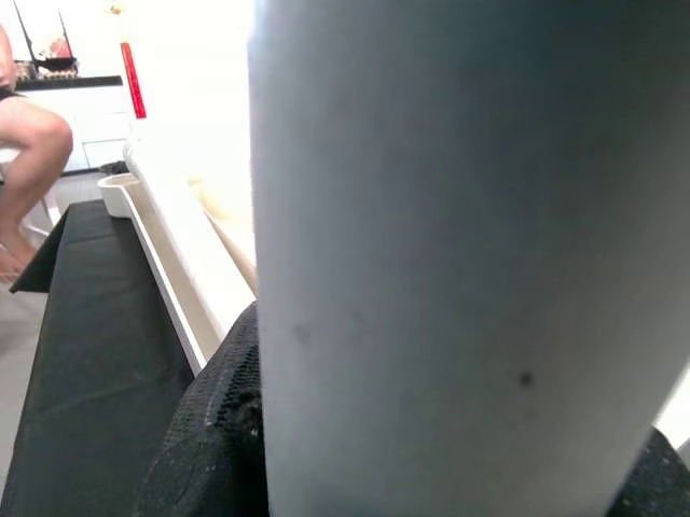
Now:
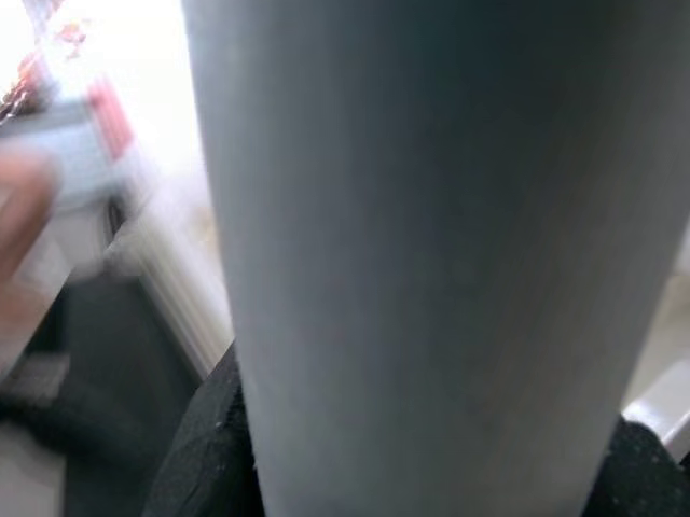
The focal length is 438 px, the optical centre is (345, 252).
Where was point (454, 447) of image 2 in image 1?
out of view
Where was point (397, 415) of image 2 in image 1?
out of view
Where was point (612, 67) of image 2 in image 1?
out of view
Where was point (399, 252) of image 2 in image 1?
out of view
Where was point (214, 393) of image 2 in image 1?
on the gripper
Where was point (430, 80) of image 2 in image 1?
out of view
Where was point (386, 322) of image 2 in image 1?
out of view
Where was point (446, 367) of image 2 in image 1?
out of view
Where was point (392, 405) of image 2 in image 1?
out of view
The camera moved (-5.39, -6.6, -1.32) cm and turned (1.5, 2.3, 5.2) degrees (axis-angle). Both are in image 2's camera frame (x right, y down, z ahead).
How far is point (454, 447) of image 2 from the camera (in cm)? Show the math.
Match in image 1: out of view, so can't triangulate
Depth ~ 5.6 cm
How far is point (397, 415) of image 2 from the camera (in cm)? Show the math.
Match in image 1: out of view, so can't triangulate
Depth ~ 5.5 cm
